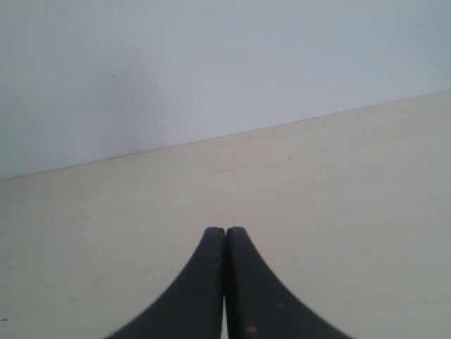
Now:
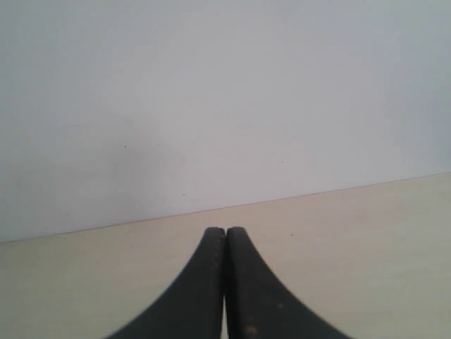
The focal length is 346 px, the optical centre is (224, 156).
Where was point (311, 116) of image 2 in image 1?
[310, 34]
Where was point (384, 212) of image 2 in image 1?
[385, 133]
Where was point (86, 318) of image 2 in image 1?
[89, 246]
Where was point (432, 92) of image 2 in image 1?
[442, 0]
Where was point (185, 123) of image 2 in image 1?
[175, 49]
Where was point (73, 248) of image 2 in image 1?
[73, 183]
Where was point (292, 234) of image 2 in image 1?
[290, 159]
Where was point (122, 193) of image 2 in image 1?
[116, 127]
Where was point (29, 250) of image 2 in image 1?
[29, 186]
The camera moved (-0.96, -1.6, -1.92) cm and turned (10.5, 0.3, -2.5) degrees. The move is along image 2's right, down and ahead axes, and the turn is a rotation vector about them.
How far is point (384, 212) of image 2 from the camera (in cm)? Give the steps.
In image 1: (385, 133)
Lens distortion: small
Corrected for the turn = (385, 133) rotated by (-10.5, -0.3, 2.5) degrees = (383, 204)
Disparity in y = 204 - 212 = -8 px, too small to triangulate
Depth by eye ~ 59.7 cm
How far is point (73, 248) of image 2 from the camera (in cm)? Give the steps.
In image 1: (73, 183)
Lens distortion: small
Corrected for the turn = (73, 183) rotated by (-10.5, -0.3, 2.5) degrees = (64, 242)
Disparity in x = 64 - 73 = -9 px, too small to triangulate
Depth by eye ~ 66.0 cm
